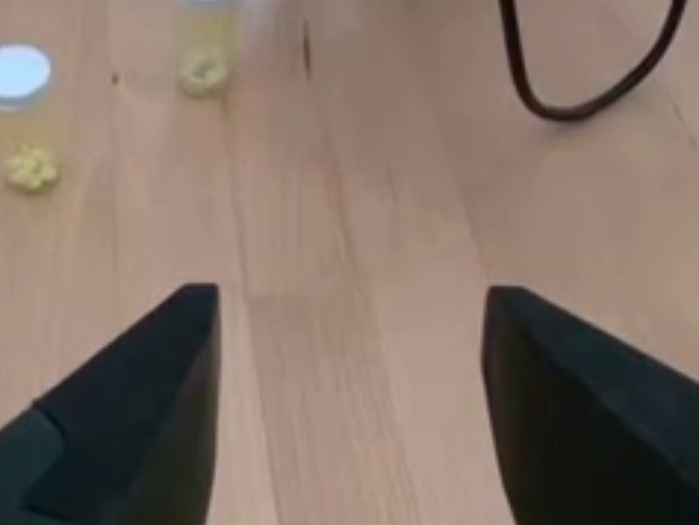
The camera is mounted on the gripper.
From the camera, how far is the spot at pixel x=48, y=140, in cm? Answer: Depth: 36.9 cm.
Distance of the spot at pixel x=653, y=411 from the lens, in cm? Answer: It's about 7.7 cm away.
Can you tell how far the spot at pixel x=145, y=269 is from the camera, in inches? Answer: 14.5 in, roughly.
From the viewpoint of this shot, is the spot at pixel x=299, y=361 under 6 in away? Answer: No.
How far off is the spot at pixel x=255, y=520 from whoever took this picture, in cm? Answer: Close to 32.4 cm.
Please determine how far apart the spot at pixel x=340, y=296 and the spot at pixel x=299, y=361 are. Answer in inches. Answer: About 1.3 in.
